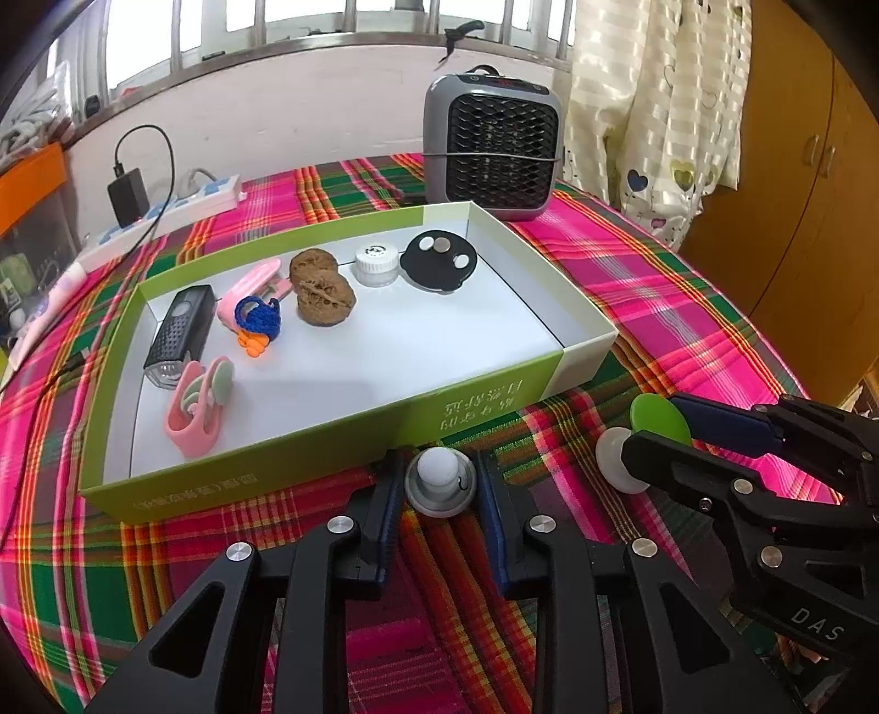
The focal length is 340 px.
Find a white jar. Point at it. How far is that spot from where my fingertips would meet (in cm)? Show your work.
Where the fingertips would meet: pixel (438, 461), depth ~ 13.1 cm
White jar: pixel (375, 264), depth ~ 18.5 cm
Forward = object depth - fingertip depth = 18.5 - 13.1 = 5.4 cm
Right of the fingertips ~ -3.6 cm
Down from the fingertips ~ -9.7 cm
Total distance = sqrt(forward**2 + right**2 + down**2) = sqrt(5.4**2 + (-3.6)**2 + (-9.7)**2) = 11.7 cm
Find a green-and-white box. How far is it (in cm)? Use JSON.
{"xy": [495, 396], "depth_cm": 12.4}
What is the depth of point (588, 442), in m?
0.139
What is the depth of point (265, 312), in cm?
15.4
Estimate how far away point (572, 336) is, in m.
0.164
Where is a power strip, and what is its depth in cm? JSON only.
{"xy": [171, 216], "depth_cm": 26.0}
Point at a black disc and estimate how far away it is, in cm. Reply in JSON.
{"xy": [438, 259], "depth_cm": 19.0}
